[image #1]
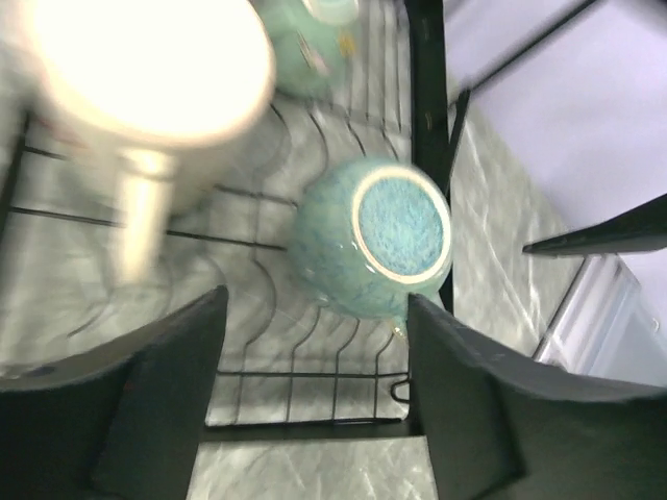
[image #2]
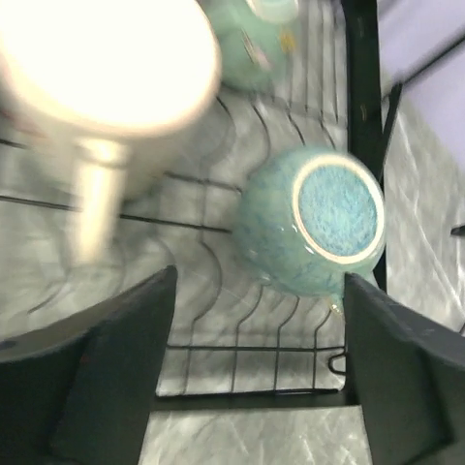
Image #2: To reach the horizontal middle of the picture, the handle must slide right.
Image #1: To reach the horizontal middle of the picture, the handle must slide right.
